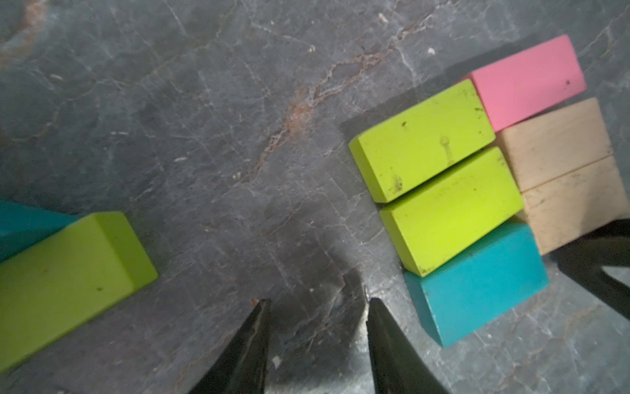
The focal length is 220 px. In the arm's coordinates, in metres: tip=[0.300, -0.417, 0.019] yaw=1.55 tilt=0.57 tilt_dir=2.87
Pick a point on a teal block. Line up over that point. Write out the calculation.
Teal block: at (497, 273)
Spot straight below the gripper: (316, 311)
Error right in the picture ≈ 0.080 m
Error up in the picture ≈ 0.016 m
Picture right, in the arm's axes = (cos(yaw), sin(yaw)) = (cos(1.55), sin(1.55)) = (0.021, 1.000)
Picture up, in the arm's axes = (-sin(yaw), cos(yaw)) = (-1.000, 0.021)
Move = error right × picture right + error up × picture up = 0.080 × (0.021, 1.000) + 0.016 × (-1.000, 0.021) = (-0.014, 0.080) m
New position = tip + move = (0.300, -0.417) + (-0.014, 0.080) = (0.286, -0.337) m
Length of the move = √((-0.014)² + 0.080²) = 0.081 m
Lined up to begin with (within 0.02 m)? 0.081 ≥ 0.02, so no
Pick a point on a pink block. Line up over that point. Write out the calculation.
Pink block: at (526, 82)
Spot straight below the gripper: (316, 311)
Error right in the picture ≈ 0.100 m
Error up in the picture ≈ 0.099 m
Picture right, in the arm's axes = (cos(yaw), sin(yaw)) = (cos(1.55), sin(1.55)) = (0.021, 1.000)
Picture up, in the arm's axes = (-sin(yaw), cos(yaw)) = (-1.000, 0.021)
Move = error right × picture right + error up × picture up = 0.100 × (0.021, 1.000) + 0.099 × (-1.000, 0.021) = (-0.097, 0.102) m
New position = tip + move = (0.300, -0.417) + (-0.097, 0.102) = (0.203, -0.315) m
Length of the move = √((-0.097)² + 0.102²) = 0.141 m
Lined up to begin with (within 0.02 m)? 0.141 ≥ 0.02, so no
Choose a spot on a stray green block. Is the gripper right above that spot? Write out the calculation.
Stray green block: at (401, 152)
Spot straight below the gripper: (316, 311)
Error right in the picture ≈ 0.035 m
Error up in the picture ≈ 0.065 m
Picture right, in the arm's axes = (cos(yaw), sin(yaw)) = (cos(1.55), sin(1.55)) = (0.021, 1.000)
Picture up, in the arm's axes = (-sin(yaw), cos(yaw)) = (-1.000, 0.021)
Move = error right × picture right + error up × picture up = 0.035 × (0.021, 1.000) + 0.065 × (-1.000, 0.021) = (-0.064, 0.036) m
New position = tip + move = (0.300, -0.417) + (-0.064, 0.036) = (0.236, -0.381) m
Length of the move = √((-0.064)² + 0.036²) = 0.073 m
Lined up (within 0.02 m)? 0.073 ≥ 0.02, so no
